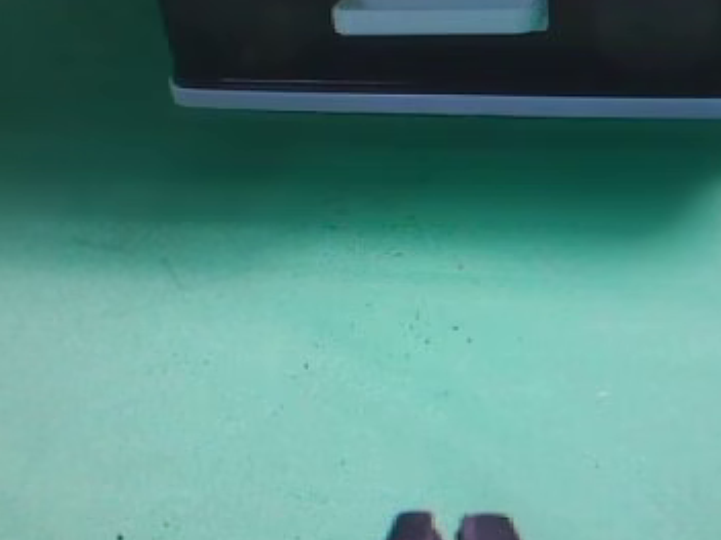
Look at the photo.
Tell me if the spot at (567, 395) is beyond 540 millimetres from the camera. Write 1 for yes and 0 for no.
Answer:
0
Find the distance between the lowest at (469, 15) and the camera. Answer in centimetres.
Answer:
45.9 centimetres.
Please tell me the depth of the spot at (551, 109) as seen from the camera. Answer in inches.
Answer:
19.4 inches.
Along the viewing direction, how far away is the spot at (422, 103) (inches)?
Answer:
20.3 inches.
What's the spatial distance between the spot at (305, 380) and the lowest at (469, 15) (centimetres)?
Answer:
19.4 centimetres.
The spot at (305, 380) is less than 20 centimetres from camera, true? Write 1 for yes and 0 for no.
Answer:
0
